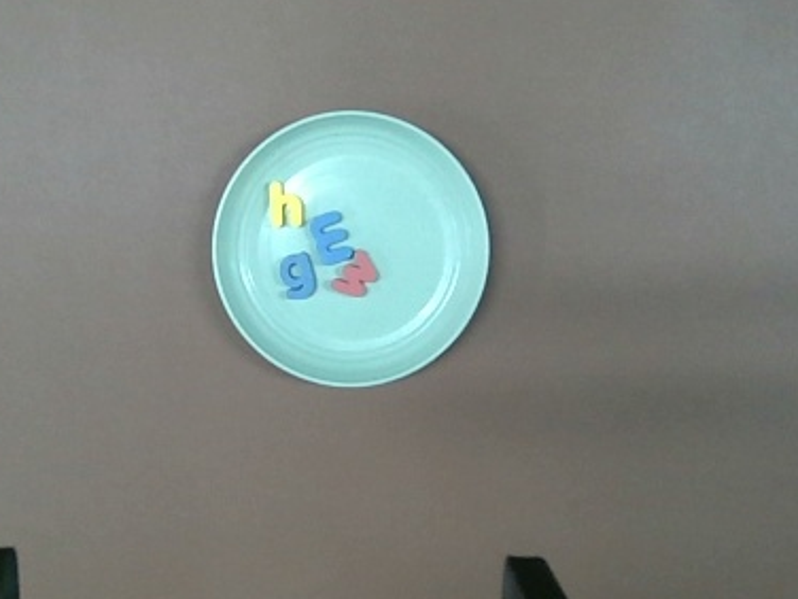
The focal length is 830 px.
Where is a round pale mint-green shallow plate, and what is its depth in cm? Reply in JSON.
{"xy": [408, 202], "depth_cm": 60.6}
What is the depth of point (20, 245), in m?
0.629
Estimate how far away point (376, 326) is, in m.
0.616
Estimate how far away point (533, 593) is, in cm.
13.3
